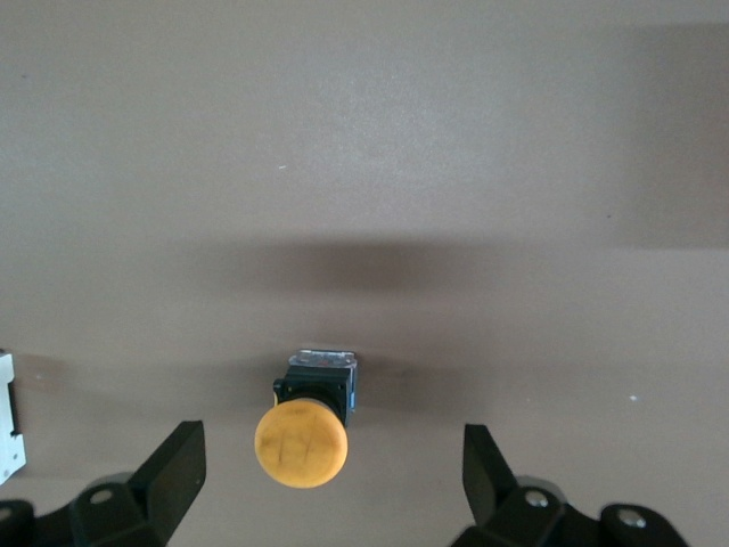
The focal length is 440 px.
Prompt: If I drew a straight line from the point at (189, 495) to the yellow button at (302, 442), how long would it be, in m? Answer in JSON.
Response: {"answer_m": 0.050}

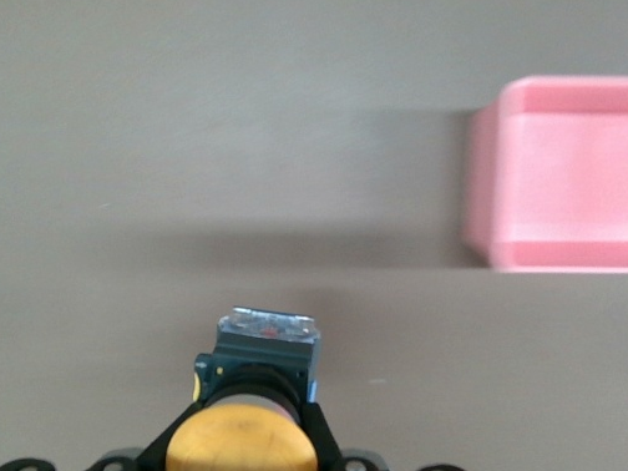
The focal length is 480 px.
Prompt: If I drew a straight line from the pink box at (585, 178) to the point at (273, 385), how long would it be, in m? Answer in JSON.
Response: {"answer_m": 0.306}

